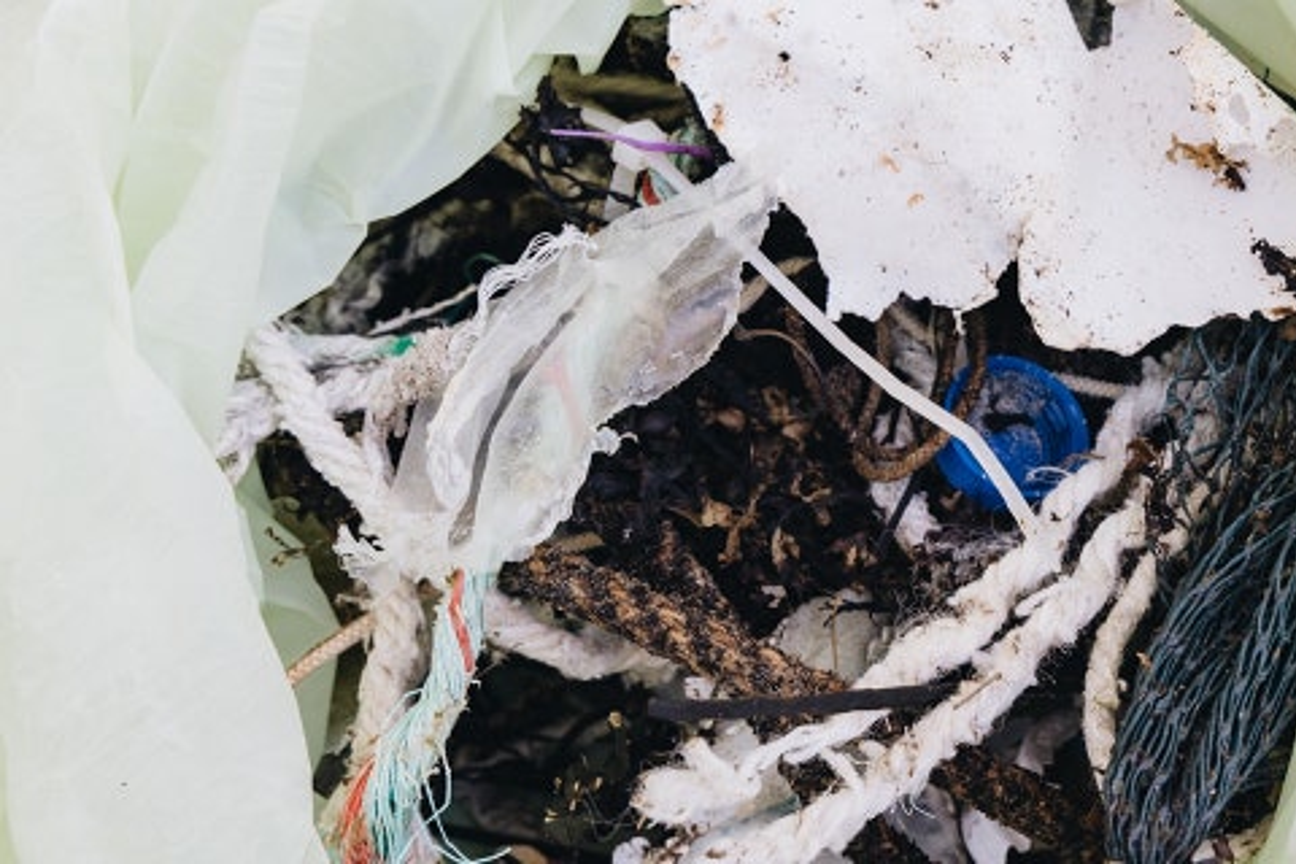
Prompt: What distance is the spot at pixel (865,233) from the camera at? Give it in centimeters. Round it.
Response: I'd estimate 53 centimeters.

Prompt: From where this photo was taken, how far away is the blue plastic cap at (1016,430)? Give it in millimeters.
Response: The camera is 571 millimeters from the blue plastic cap at (1016,430).

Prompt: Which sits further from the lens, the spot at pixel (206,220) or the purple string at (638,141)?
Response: The farther one is the purple string at (638,141).

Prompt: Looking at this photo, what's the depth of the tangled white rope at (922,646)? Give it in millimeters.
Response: 525 millimeters or so.

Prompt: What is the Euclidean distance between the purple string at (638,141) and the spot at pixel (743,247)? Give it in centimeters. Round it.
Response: Best guess: 4 centimeters.

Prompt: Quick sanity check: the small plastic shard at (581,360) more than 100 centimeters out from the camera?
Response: no

